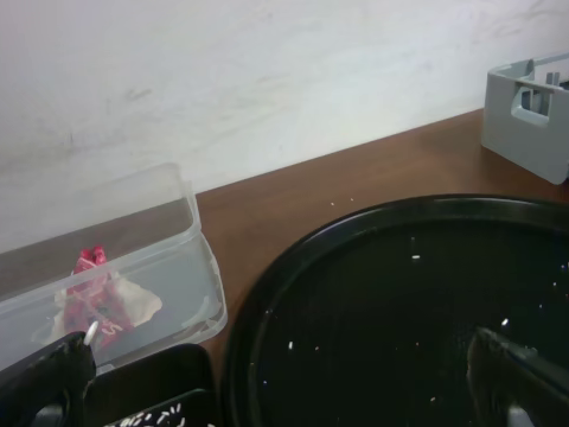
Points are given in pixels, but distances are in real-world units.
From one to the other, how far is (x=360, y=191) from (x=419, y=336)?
0.255 meters

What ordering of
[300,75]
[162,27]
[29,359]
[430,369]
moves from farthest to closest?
1. [300,75]
2. [162,27]
3. [430,369]
4. [29,359]

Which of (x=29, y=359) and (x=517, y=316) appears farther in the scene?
(x=517, y=316)

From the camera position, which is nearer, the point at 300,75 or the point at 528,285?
the point at 528,285

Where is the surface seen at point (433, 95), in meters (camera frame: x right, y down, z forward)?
(0.252, -0.200, 0.652)

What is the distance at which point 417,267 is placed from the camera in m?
0.361

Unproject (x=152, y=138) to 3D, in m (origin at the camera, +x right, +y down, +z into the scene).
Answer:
(-0.197, -0.112, 0.573)

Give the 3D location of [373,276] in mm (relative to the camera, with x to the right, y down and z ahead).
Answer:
(84, 60, 362)

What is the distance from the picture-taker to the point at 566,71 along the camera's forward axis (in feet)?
1.760

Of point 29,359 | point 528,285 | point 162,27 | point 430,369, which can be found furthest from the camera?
point 162,27

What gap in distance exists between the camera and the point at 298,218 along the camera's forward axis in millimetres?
490

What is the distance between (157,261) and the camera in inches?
11.59

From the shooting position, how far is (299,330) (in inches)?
12.77

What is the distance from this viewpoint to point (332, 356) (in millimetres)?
295

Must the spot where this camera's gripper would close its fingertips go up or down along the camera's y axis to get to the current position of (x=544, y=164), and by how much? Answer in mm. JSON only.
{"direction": "up", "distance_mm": 92}

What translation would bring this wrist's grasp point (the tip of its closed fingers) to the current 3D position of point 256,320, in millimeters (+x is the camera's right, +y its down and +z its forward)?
(-23, 59, 239)

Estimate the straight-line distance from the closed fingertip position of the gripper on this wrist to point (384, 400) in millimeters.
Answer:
197

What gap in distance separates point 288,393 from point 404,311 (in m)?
0.116

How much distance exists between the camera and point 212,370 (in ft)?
0.932

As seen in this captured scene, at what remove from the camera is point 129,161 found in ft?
1.904

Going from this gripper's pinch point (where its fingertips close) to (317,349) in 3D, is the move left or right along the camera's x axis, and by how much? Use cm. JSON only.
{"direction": "right", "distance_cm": 2.7}

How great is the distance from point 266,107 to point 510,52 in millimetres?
431

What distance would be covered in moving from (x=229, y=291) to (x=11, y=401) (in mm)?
331

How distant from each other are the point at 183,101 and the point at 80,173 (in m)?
0.189

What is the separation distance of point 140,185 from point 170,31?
23.0cm

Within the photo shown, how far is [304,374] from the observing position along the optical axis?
0.940 feet

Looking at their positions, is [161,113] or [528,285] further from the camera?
[161,113]
